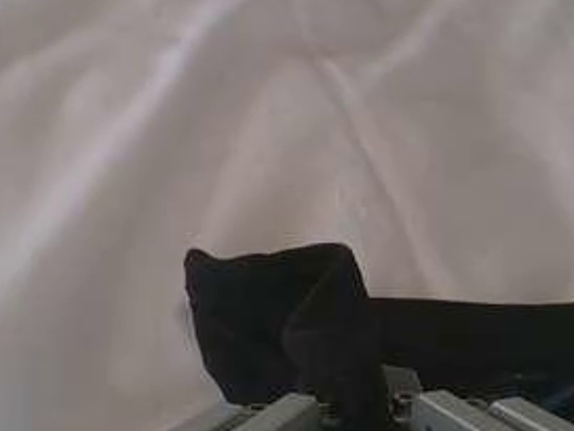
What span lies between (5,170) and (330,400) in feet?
0.592

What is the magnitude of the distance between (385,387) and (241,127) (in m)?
0.184

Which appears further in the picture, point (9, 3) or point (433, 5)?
point (433, 5)

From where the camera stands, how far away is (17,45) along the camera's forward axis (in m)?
0.412

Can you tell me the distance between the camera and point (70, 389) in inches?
9.05

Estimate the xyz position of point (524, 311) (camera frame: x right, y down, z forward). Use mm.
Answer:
(78, 32, 274)

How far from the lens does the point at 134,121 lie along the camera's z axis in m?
0.353

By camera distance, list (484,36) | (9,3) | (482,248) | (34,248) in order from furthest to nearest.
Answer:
1. (484,36)
2. (9,3)
3. (482,248)
4. (34,248)

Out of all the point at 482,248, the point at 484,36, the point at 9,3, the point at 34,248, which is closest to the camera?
the point at 34,248

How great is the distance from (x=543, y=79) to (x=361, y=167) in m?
0.188

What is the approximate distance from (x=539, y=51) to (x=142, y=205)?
31.9 centimetres

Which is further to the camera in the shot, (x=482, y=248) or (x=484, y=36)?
(x=484, y=36)

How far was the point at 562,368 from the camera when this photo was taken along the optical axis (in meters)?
0.257

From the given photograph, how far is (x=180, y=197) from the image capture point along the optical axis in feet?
1.032

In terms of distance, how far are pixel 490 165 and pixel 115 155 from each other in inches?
6.58

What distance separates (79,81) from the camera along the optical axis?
1.260ft

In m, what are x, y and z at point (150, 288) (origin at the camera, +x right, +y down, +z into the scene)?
(-0.044, 0.023, 0.272)

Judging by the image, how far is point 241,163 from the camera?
13.38 inches

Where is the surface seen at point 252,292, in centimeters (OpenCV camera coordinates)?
(-1.0, 2.2, 24.5)

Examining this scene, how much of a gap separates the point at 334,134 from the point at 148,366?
0.528 feet

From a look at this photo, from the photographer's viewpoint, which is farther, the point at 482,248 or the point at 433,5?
the point at 433,5

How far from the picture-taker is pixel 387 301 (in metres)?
0.267

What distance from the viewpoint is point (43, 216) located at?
29.3 centimetres
